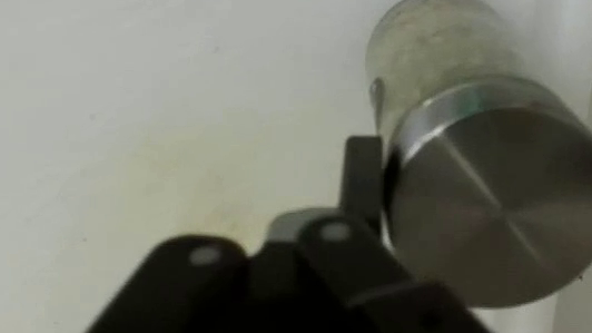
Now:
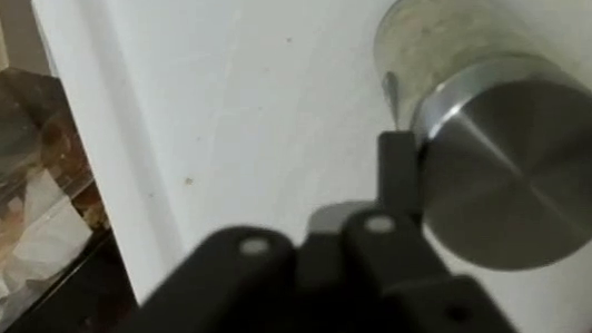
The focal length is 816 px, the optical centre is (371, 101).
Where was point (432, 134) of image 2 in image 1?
moved
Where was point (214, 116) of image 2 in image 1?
out of view
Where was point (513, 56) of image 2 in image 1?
moved
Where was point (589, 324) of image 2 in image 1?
out of view
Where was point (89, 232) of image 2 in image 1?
out of view
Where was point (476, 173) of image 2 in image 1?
moved
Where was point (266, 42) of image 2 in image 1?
out of view
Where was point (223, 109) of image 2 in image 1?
out of view
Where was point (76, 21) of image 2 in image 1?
out of view
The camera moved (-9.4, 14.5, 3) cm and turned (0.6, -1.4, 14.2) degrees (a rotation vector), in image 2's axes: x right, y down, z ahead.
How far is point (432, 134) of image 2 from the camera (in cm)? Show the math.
Same point in image 1: it moved, so can't triangulate
Estimated depth ≈ 16.5 cm
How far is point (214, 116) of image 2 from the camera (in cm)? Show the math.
Same point in image 1: out of view, so can't triangulate
Estimated depth ≈ 25.5 cm
